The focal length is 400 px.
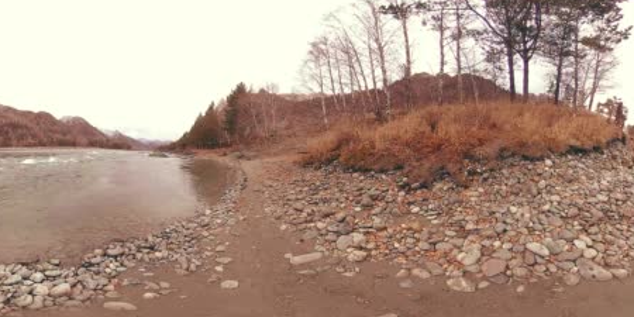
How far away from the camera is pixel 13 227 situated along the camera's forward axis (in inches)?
383

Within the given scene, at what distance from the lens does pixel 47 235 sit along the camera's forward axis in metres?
9.30

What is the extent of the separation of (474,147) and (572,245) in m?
3.70

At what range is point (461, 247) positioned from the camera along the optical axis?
829 centimetres

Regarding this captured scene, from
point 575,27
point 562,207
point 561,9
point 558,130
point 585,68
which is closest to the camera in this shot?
point 562,207

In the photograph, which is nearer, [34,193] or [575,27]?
[34,193]

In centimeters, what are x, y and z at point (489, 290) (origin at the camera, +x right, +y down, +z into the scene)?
(298, 229, 700)

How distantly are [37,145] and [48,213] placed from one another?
52.9 m

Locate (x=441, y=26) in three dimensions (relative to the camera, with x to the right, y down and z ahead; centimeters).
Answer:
(701, -748, 2243)

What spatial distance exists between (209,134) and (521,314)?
4690 centimetres

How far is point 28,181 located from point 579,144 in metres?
19.3

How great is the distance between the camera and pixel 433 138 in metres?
12.0

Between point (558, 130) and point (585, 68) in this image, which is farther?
point (585, 68)

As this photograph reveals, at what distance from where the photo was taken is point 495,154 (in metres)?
10.8

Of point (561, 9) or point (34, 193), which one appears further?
point (561, 9)

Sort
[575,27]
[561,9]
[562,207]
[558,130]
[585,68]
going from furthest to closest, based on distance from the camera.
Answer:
[585,68] → [575,27] → [561,9] → [558,130] → [562,207]

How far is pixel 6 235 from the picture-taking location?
9148 mm

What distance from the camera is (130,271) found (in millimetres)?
7750

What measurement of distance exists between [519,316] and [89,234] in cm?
924

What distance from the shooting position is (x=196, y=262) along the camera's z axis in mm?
8271

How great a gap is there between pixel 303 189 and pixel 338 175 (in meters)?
1.34

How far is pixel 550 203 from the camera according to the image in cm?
928

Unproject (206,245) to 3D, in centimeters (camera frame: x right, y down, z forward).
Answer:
(-259, 204, 925)
